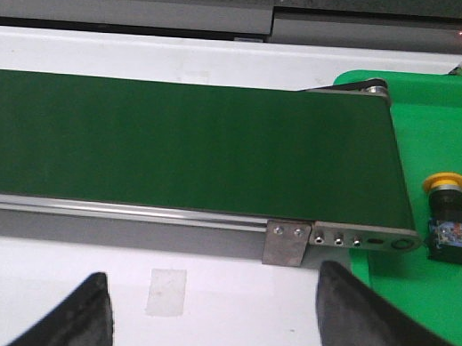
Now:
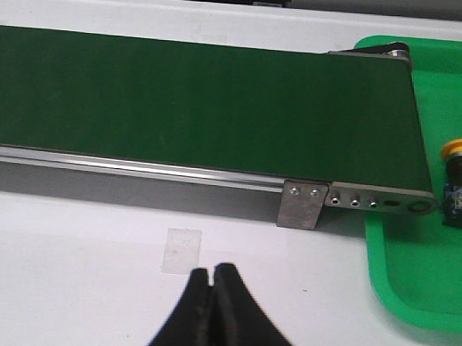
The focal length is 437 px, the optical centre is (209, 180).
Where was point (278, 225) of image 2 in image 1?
[263, 263]
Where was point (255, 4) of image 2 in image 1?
[236, 39]
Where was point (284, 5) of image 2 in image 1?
[265, 40]
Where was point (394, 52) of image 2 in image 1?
[373, 89]
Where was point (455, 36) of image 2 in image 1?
[432, 68]
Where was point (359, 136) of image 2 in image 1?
[340, 174]
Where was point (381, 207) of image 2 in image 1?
[365, 245]
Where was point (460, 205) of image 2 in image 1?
[444, 239]
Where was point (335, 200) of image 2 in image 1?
[318, 239]
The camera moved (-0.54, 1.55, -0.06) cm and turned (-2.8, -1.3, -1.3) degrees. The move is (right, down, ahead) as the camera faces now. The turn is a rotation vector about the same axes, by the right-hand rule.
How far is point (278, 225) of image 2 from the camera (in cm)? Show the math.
Same point in image 1: (263, 263)
Lens distortion: small
Without the rotation = (263, 263) rotated by (2.8, 1.3, 1.3) degrees = (271, 243)
Parallax in y = 243 − 225 = 18 px
Pixels from centre = 243 − 180 = 63 px
Depth = (focal length × move down − pixels from centre × move ahead) ÷ parallax = (437 × 1.55 − 63 × (-0.06)) ÷ 18 = (677.35 − (-3.78)) ÷ 18 = 681.13 ÷ 18 = 37.8 cm
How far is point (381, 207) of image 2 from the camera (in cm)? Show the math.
Same point in image 1: (365, 245)
Lens distortion: small
Without the rotation = (365, 245) rotated by (2.8, 1.3, 1.3) degrees = (374, 227)
Parallax in y = 227 − 207 = 20 px
Pixels from centre = 227 − 180 = 47 px
Depth = (focal length × move down − pixels from centre × move ahead) ÷ parallax = (437 × 1.55 − 47 × (-0.06)) ÷ 20 = (677.35 − (-2.82)) ÷ 20 = 680.17 ÷ 20 = 34.0 cm
